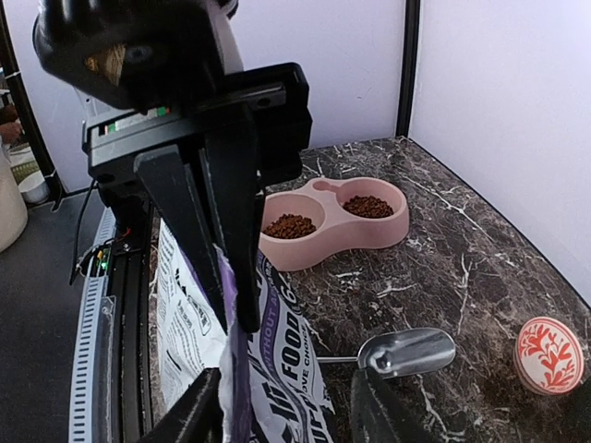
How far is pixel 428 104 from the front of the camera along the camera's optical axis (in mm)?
771

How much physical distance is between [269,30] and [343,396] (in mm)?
733

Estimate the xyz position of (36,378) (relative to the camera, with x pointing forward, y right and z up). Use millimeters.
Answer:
(335, -379, -237)

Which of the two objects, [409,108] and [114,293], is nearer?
[114,293]

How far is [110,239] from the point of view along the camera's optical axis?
56.7 centimetres

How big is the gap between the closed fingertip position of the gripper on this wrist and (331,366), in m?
0.31

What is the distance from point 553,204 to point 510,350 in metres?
0.31

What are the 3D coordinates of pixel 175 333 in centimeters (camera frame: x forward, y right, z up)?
(17.1, -6.5, -6.5)

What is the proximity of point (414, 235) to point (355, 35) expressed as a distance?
20.95 inches

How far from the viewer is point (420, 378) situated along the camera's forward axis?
0.34 meters

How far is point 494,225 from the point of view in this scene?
0.55 metres

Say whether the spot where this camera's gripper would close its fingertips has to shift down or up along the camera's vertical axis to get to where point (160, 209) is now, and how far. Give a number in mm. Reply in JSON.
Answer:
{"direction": "up", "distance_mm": 57}

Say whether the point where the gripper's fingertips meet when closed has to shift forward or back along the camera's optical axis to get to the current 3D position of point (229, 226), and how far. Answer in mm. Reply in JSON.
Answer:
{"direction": "forward", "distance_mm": 19}

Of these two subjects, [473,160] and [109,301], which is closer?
[109,301]

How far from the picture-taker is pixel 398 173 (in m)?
0.71

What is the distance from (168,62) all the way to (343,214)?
470mm

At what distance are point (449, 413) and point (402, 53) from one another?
85.7 centimetres

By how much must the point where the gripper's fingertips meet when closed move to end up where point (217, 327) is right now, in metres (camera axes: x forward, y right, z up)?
(0.045, -0.032, 0.004)

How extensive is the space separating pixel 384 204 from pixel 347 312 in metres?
0.24

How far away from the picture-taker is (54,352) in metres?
0.38

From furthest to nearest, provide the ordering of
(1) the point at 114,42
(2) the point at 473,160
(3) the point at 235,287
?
(2) the point at 473,160 > (3) the point at 235,287 > (1) the point at 114,42

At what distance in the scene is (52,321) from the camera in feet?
1.38

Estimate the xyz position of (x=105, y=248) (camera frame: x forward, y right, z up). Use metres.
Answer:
(0.553, -0.355, -0.052)

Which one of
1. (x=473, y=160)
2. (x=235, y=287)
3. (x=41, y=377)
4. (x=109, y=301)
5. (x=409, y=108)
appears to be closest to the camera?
(x=235, y=287)

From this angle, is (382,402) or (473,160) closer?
(382,402)

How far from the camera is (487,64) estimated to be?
533 millimetres

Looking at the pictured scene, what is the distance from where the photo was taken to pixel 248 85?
0.12 meters
